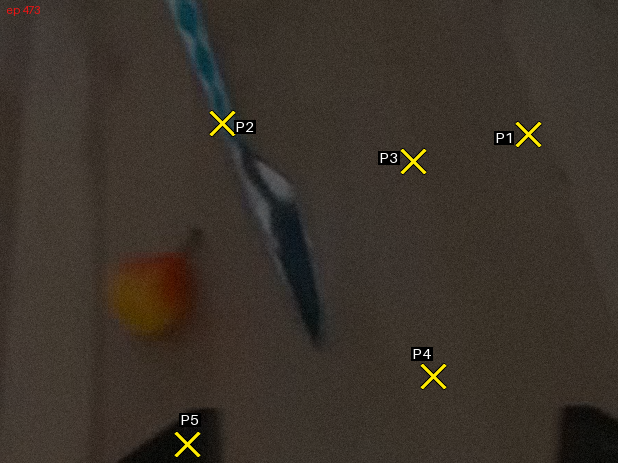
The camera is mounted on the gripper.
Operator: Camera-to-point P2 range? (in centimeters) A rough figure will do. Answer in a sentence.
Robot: In camera coordinates, point P2 has a depth of 40 cm.
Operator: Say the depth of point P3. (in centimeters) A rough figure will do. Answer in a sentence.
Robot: The camera sees point P3 at a depth of 35 cm.
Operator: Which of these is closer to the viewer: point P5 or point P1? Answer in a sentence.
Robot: Comparing how far point P5 and point P1 are from the camera, the nearer is point P5.
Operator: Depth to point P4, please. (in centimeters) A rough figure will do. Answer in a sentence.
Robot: Point P4 lies at roughly 30 cm from the camera.
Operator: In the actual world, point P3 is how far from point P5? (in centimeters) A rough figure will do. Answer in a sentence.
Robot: The estimated distance from point P5 to point P3 is 27 cm.
